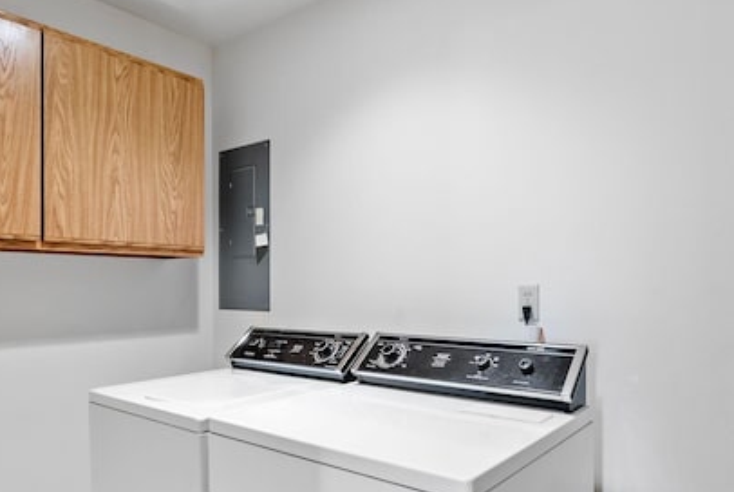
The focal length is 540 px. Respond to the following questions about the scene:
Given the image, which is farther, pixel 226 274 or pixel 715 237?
pixel 226 274

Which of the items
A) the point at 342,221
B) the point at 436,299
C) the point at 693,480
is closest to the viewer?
the point at 693,480

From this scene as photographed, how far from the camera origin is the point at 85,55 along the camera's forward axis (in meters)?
2.27

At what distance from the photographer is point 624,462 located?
143 centimetres

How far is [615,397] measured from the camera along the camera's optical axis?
1470 mm

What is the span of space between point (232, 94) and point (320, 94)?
694 mm

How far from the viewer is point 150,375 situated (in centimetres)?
264

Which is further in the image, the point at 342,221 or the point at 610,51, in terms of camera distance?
the point at 342,221

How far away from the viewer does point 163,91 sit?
8.24 ft

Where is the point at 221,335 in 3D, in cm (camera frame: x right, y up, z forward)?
(-75, -48, 287)

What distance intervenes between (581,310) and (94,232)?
1859 mm

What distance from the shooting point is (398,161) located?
209 centimetres

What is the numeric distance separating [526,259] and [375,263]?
2.18ft

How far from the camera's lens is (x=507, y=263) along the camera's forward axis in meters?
1.75

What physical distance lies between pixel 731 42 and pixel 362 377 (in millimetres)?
1462

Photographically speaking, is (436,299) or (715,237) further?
(436,299)

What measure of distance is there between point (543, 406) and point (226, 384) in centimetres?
113

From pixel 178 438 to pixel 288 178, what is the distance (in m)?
1.35

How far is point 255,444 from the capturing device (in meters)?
1.29

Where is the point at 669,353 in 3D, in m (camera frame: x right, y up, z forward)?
(0.84, -0.30, 1.39)

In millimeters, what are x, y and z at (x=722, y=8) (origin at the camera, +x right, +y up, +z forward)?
(933, 620, 1370)

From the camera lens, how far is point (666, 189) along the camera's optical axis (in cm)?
143

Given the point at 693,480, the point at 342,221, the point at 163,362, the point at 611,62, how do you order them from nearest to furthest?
the point at 693,480
the point at 611,62
the point at 342,221
the point at 163,362
